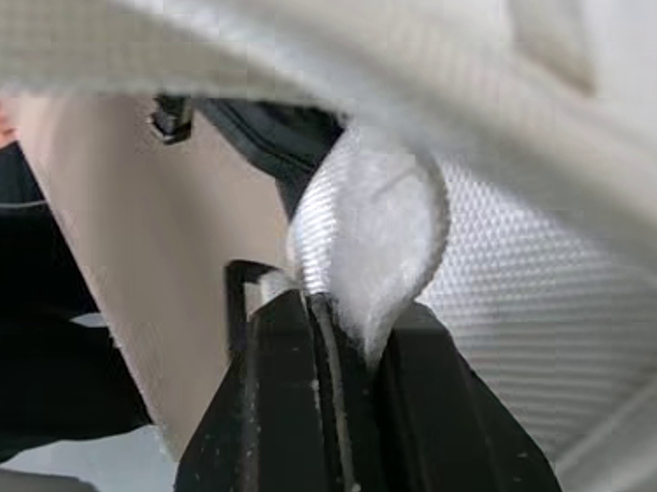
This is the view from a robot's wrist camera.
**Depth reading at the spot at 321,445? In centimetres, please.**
6.2

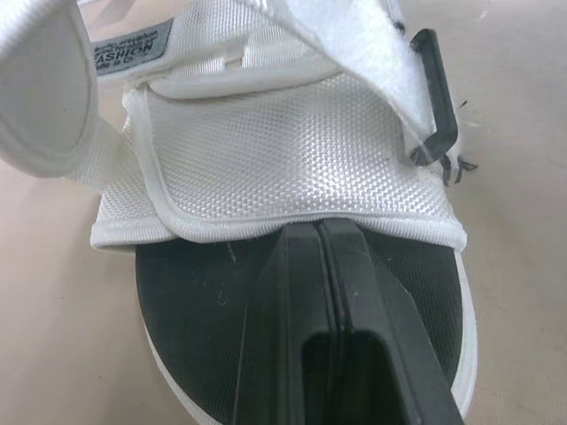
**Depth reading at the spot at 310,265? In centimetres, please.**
6.5

